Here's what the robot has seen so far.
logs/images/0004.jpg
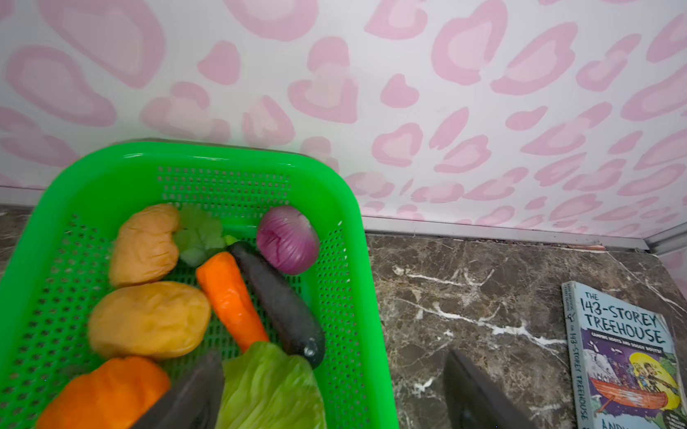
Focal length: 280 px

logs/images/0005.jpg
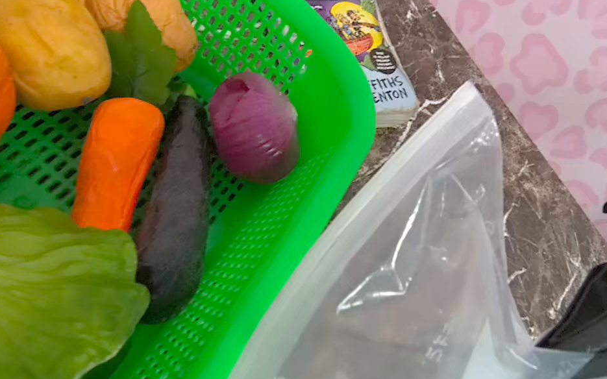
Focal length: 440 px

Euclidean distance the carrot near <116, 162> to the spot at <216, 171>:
8.0 cm
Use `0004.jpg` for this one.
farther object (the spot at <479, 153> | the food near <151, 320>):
the spot at <479, 153>
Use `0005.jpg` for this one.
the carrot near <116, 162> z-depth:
27.6 cm
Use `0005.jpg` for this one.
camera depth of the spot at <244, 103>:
29.9 cm
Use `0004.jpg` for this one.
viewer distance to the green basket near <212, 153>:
27.4 cm
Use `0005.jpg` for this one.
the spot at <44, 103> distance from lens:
27.8 cm
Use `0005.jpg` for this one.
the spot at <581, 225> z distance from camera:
57.5 cm
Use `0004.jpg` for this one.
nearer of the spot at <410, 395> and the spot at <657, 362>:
the spot at <410, 395>
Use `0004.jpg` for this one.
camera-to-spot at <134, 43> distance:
19.8 cm
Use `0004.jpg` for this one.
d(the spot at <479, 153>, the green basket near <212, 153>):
30.4 cm
